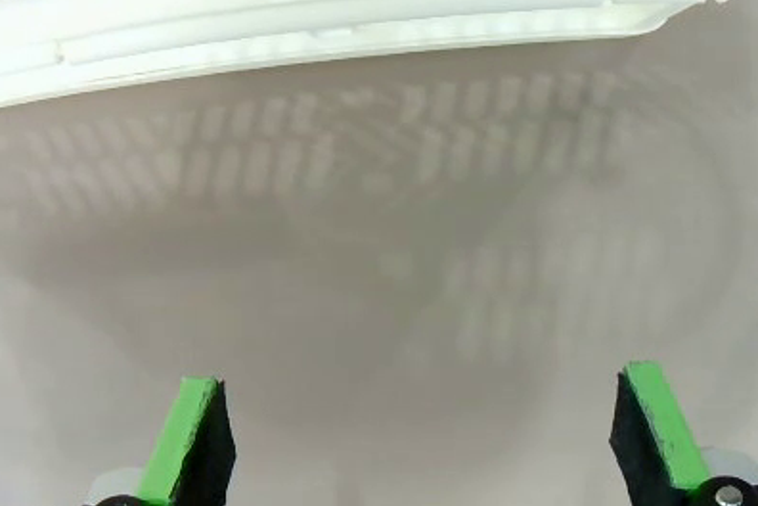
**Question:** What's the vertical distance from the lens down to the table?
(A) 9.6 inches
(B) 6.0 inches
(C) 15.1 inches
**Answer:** A

